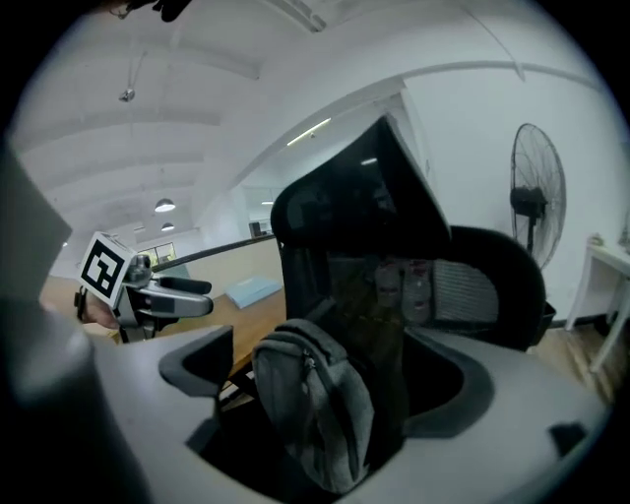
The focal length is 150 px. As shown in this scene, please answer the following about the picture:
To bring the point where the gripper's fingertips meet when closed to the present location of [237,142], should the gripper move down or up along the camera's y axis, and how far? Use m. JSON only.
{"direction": "up", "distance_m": 1.962}

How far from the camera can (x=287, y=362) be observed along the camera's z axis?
0.773 feet

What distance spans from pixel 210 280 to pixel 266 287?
0.38 metres

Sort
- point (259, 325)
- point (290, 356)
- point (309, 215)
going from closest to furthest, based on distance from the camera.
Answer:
1. point (290, 356)
2. point (309, 215)
3. point (259, 325)

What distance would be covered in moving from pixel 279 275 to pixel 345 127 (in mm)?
3443

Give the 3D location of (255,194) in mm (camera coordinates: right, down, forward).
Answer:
(-1793, -1751, 4054)

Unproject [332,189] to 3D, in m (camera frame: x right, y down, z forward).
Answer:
(0.028, -0.110, 0.242)

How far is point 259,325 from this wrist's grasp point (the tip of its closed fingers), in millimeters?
470

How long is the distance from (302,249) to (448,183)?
1.18 m

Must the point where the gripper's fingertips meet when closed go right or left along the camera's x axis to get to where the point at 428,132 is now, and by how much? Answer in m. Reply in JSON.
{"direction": "right", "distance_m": 0.831}

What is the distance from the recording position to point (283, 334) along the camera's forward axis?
0.785ft

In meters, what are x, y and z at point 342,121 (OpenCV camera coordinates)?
(0.581, -2.948, 2.652)

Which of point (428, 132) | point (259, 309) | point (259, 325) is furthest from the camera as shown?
point (428, 132)

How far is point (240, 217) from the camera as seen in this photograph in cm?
338.4

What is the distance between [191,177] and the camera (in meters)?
3.64

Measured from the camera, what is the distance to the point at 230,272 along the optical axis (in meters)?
0.88

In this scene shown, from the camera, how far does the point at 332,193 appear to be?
0.24 meters

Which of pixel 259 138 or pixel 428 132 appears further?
pixel 259 138

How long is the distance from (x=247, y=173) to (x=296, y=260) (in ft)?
8.72

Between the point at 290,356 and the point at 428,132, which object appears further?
the point at 428,132

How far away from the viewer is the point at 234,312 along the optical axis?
1.969 feet

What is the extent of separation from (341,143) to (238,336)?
3771mm

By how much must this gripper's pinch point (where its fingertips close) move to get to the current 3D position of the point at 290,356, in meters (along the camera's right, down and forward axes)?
(-0.037, 0.128, 0.122)

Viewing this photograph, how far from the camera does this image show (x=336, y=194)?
0.769 ft

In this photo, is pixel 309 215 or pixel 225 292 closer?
pixel 309 215

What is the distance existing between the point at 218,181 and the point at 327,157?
260.3 centimetres

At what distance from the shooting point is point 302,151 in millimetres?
3476
